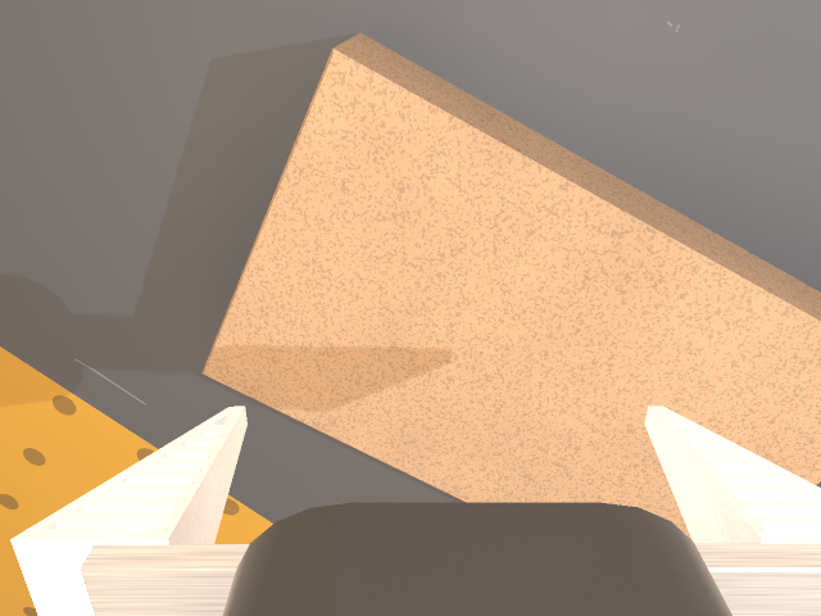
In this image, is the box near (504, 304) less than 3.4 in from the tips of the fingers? yep
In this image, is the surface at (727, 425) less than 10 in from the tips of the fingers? yep
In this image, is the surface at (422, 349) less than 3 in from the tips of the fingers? yep
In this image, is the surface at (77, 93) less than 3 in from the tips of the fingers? nope
